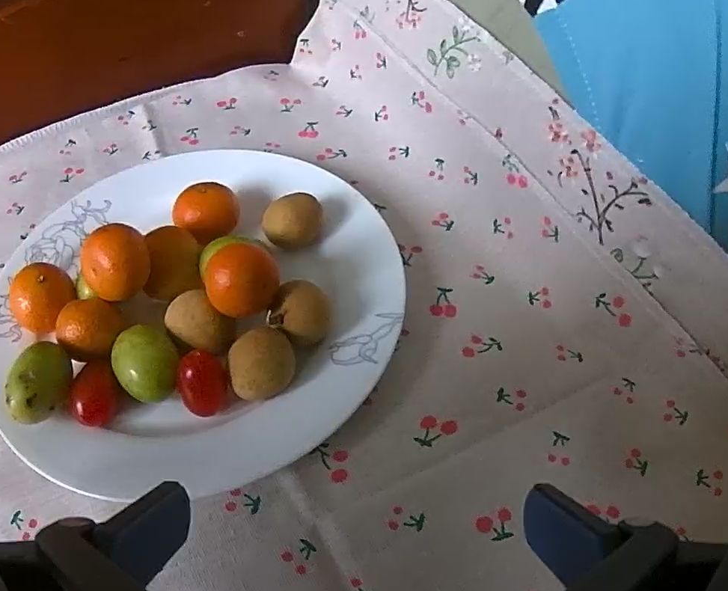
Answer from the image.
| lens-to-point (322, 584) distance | 0.18 m |
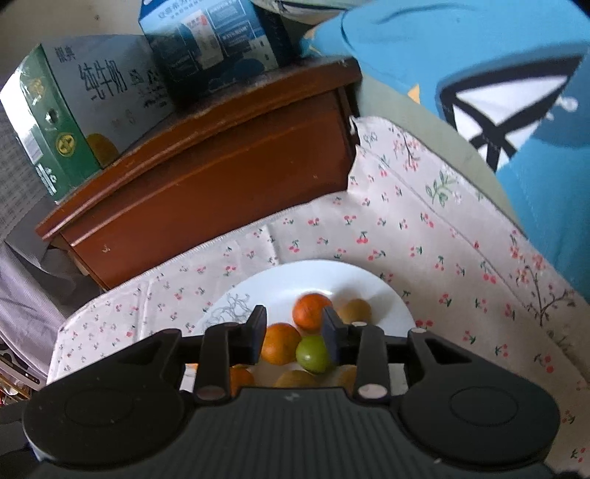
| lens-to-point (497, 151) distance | 0.11 m |
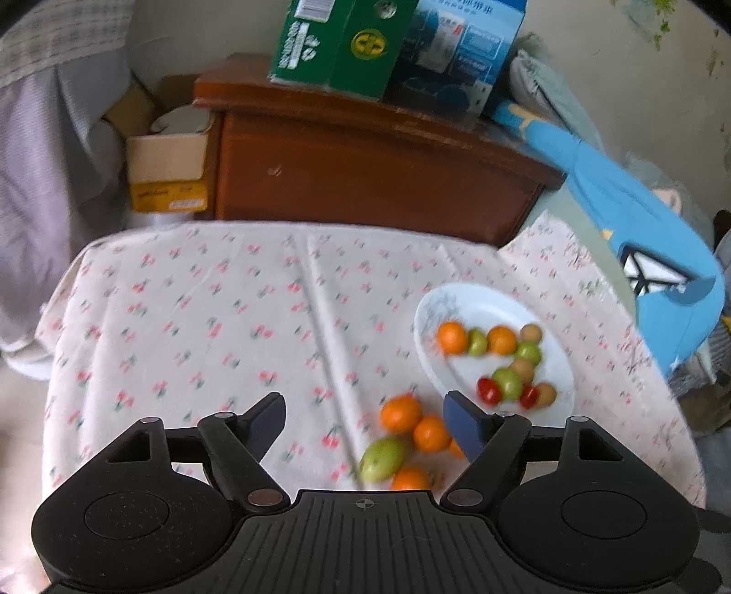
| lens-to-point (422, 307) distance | 0.35 m |
